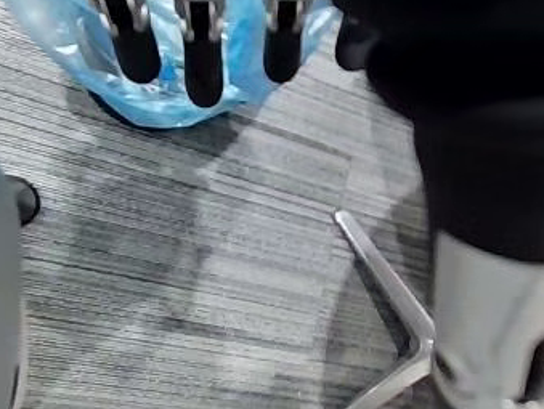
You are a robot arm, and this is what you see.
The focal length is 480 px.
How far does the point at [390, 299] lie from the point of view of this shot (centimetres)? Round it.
69 cm
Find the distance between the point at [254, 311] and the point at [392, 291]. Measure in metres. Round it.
0.20 m
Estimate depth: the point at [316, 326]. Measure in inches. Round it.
27 in
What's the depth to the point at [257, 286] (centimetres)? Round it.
65 cm
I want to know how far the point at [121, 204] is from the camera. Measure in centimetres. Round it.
57 cm
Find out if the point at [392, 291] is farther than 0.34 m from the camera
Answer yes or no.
Yes
